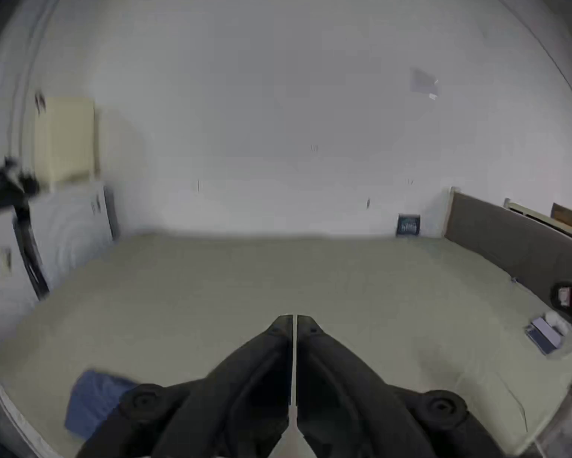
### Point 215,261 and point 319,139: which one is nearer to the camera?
Point 215,261

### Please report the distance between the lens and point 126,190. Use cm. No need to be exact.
About 108 cm

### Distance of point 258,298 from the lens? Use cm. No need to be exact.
About 63 cm

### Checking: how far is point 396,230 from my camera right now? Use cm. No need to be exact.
About 119 cm

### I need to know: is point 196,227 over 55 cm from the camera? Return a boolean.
True

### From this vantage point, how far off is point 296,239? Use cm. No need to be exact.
About 111 cm

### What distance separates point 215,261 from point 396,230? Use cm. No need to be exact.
About 104 cm

